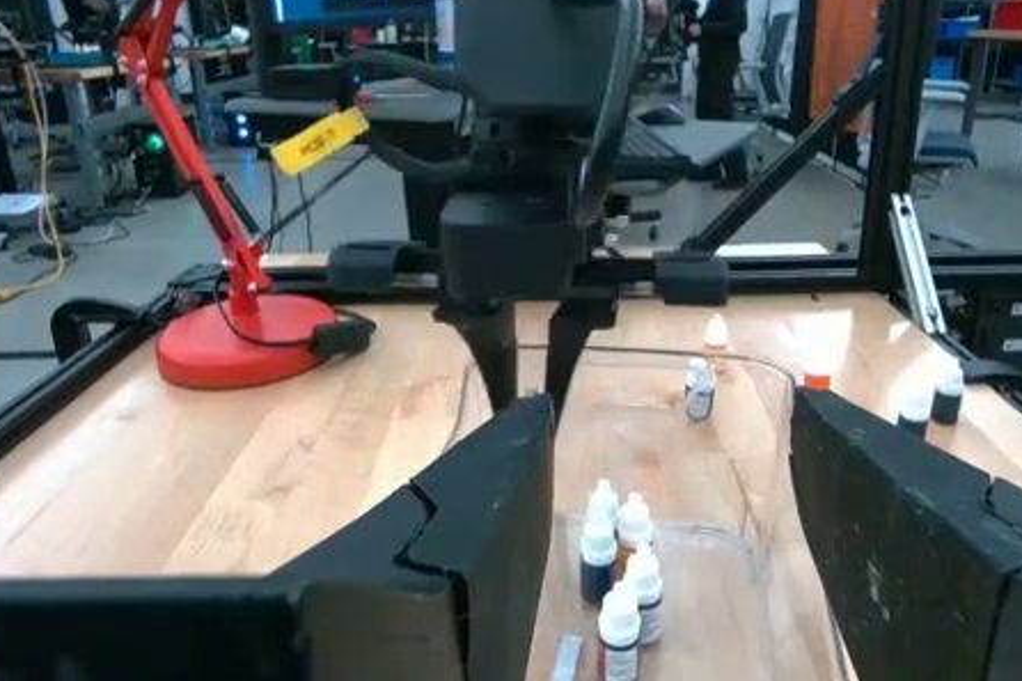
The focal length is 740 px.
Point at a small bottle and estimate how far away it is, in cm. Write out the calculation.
Position in the image: (599, 533)
Edge pixels: (599, 514), (599, 601)
Span in the image = 601 - 514 = 87 px
Real span: about 4.3 cm
Distance from the camera = focal length * real span / span in the image = 740 * 4.3 / 87 = 36.6 cm
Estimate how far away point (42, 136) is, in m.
3.502
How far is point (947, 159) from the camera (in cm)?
321.5
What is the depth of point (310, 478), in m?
0.469
